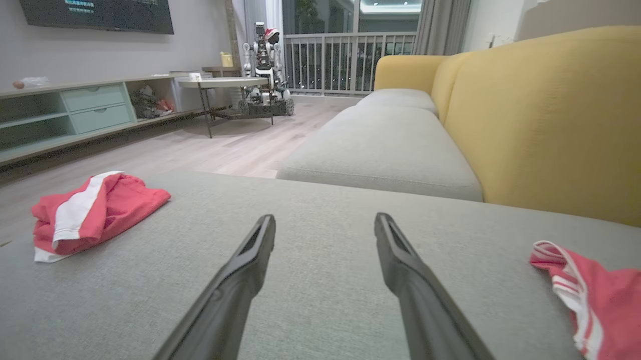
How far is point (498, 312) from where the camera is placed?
9.07 inches

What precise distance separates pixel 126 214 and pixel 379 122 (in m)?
0.887

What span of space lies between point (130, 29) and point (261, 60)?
3.772 ft

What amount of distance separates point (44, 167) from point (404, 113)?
230.0 cm

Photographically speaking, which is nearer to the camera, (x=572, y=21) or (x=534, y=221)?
(x=534, y=221)

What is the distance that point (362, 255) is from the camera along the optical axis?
0.993ft

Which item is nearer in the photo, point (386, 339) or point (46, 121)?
point (386, 339)

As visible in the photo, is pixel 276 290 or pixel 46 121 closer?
pixel 276 290

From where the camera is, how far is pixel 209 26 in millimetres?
2803

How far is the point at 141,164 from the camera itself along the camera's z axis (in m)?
1.589

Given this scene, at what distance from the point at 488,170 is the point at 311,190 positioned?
1.528 ft

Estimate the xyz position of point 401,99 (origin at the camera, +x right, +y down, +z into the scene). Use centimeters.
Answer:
(55.1, -54.0, 168.6)

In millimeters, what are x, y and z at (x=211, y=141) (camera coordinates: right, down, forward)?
(-885, -305, 2015)

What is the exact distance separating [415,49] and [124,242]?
340.4 cm

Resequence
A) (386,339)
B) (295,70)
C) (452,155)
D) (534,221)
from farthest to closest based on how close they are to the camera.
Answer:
1. (295,70)
2. (452,155)
3. (534,221)
4. (386,339)

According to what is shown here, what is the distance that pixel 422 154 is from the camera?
2.311ft

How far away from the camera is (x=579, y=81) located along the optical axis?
416 millimetres

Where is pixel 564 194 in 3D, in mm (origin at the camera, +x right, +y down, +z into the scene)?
(491, 30, 484)

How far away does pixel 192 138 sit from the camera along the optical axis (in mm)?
2123

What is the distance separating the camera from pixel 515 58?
0.611m

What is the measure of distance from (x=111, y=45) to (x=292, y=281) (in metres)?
2.677

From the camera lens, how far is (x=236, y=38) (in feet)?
9.866

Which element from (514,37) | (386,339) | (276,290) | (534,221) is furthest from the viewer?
(514,37)
